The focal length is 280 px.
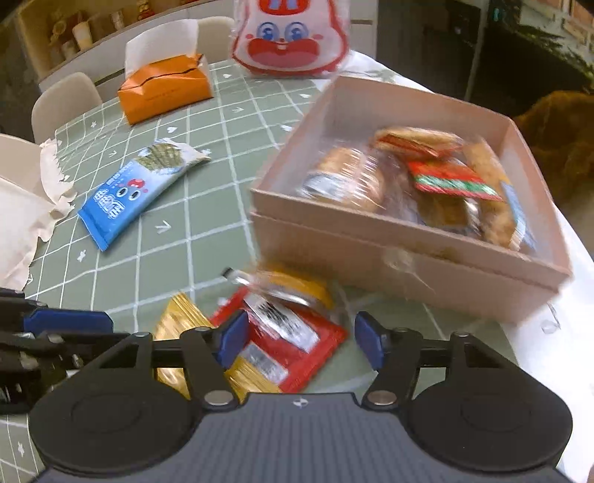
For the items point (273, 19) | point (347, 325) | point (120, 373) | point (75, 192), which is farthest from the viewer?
point (273, 19)

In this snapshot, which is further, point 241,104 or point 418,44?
point 418,44

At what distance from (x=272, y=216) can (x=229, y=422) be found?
11.9cm

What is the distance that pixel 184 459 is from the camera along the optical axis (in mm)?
36

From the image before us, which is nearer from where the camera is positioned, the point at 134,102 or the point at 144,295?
the point at 144,295

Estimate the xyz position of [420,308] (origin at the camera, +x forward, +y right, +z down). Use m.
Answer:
(0.170, 0.080, 0.038)

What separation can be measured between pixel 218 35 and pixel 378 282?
989 millimetres

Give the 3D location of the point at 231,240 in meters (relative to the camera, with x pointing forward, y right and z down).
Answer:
(0.215, -0.055, -0.008)

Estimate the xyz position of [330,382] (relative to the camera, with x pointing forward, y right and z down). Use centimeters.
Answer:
(14.8, 1.7, 7.6)

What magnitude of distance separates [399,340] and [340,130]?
0.842 feet

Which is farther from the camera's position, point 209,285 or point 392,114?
point 392,114

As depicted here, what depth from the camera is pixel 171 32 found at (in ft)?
1.01

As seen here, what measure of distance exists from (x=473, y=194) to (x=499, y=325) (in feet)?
0.31

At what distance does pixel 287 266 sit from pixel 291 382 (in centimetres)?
7.8

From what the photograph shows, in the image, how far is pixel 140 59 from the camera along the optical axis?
0.32 metres

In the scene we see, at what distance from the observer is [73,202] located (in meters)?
0.27

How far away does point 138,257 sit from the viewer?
212 millimetres

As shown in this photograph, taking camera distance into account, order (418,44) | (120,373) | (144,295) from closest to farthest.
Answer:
(120,373), (144,295), (418,44)

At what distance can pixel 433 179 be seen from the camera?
17.1cm

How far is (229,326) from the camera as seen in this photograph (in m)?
0.11

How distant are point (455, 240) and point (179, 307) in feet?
0.52

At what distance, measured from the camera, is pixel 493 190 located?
0.16m

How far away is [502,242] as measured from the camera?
139mm
